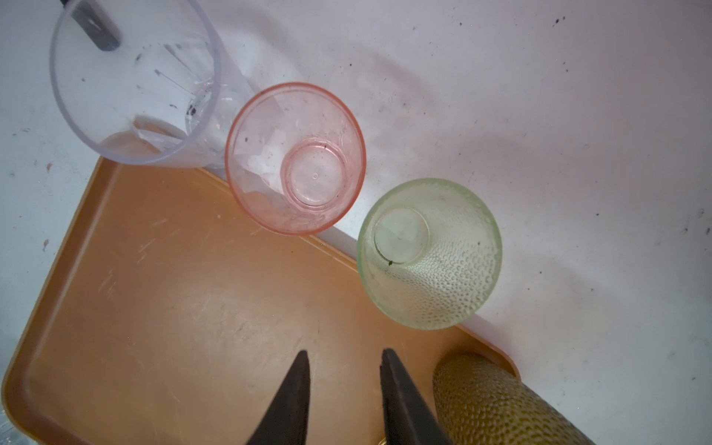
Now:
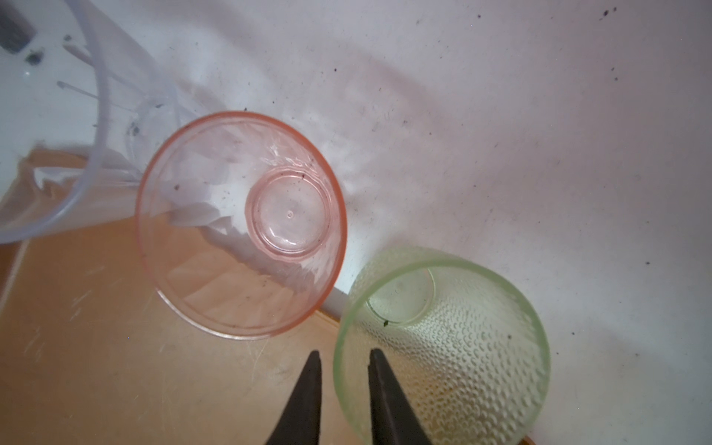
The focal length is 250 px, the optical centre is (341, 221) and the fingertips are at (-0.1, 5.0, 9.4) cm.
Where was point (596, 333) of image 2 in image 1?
[559, 272]
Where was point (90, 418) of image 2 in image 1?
[149, 345]
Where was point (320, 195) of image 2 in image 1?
[338, 162]
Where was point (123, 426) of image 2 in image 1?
[176, 352]
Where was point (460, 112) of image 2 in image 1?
[447, 97]
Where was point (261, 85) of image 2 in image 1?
[293, 76]
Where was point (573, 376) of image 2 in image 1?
[542, 307]
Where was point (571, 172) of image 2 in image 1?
[535, 142]
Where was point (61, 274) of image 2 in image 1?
[132, 226]
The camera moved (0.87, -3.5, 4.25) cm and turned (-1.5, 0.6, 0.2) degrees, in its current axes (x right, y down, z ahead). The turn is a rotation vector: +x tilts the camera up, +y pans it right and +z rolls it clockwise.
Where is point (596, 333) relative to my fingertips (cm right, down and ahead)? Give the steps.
In image 1: (559, 272)
Lens distortion: small
With the camera's turn undone = (559, 272) rotated by (1.5, -0.6, -0.2) degrees = (554, 264)
Parallax in y = 264 - 333 = -69 px
Pixels from centre = 264 - 221 = 43 px
Depth = (focal length × move down - pixels from centre × move ahead) / parallax = (250 × (-3.5) - 43 × 4.25) / (-69) = (-875 - 182.75) / (-69) = -1057.75 / (-69) = 15.3 cm
Right of the camera ≈ 15.7 cm
Down from the camera ≈ 6.5 cm
Offset = (right, down, depth) - fingertips = (15.7, 6.5, 15.3) - (-0.1, 5.0, 9.4) = (15.8, 1.5, 5.9) cm
If I closed now, would that point be between the fingertips? no
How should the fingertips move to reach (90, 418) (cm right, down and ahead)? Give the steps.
In image 1: (149, 345)
Lens distortion: small
With the camera's turn undone = (149, 345) rotated by (1.5, -0.6, -0.2) degrees = (148, 339)
Parallax in y = 339 - 418 = -79 px
Pixels from centre = 339 - 221 = 118 px
Depth = (focal length × move down - pixels from centre × move ahead) / parallax = (250 × (-3.5) - 118 × 4.25) / (-79) = (-875 - 501.5) / (-79) = -1376.5 / (-79) = 17.4 cm
Right of the camera ≈ -17.5 cm
Down from the camera ≈ 12.9 cm
Offset = (right, down, depth) - fingertips = (-17.5, 12.9, 17.4) - (-0.1, 5.0, 9.4) = (-17.4, 7.9, 8.0) cm
If I closed now, would that point be between the fingertips? no
